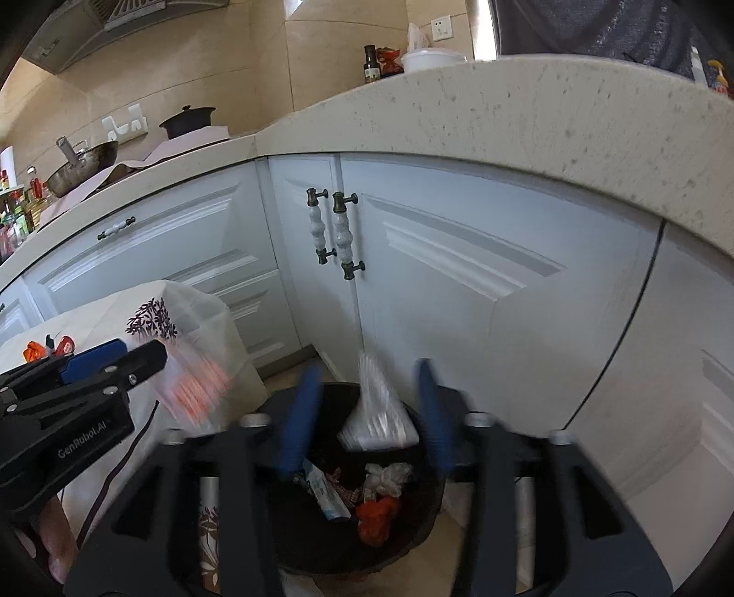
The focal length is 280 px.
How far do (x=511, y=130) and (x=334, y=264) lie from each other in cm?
38.5

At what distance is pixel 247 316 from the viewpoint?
2.569 ft

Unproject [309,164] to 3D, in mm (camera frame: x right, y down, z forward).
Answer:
(-92, -204, 399)

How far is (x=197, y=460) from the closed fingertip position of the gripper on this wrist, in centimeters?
8.6

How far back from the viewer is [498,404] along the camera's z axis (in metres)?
0.24

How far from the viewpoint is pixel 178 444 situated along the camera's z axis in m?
0.06

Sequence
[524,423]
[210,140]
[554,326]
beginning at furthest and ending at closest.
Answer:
[210,140] → [524,423] → [554,326]

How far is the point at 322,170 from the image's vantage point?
369 mm

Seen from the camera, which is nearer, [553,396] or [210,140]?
[553,396]

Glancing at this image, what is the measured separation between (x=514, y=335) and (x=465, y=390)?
4.23 inches

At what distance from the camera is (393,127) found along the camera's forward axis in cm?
18.0

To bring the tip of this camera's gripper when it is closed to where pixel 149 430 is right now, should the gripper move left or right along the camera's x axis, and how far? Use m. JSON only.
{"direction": "left", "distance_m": 0.220}

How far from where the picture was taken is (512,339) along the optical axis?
7.89 inches

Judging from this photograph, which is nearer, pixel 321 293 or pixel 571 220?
pixel 571 220

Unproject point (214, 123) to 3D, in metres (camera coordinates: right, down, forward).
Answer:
(-0.640, -0.716, 0.883)

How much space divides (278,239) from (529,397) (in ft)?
2.30

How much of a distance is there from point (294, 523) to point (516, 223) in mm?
438

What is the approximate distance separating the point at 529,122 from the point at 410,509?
1.382ft

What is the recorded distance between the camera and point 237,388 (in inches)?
18.43

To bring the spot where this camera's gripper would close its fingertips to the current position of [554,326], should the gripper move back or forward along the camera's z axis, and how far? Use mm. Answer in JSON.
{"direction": "forward", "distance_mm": 32}

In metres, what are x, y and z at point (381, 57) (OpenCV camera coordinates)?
(0.038, -0.679, 0.593)

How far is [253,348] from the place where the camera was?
0.84 meters

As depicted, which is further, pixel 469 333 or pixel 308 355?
pixel 308 355

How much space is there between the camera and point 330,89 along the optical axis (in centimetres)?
65.9

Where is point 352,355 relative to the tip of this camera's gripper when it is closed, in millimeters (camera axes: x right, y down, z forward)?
(-34, 86, 448)

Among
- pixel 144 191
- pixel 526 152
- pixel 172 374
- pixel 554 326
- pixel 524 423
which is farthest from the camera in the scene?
pixel 144 191

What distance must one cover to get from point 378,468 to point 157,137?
4.313 feet
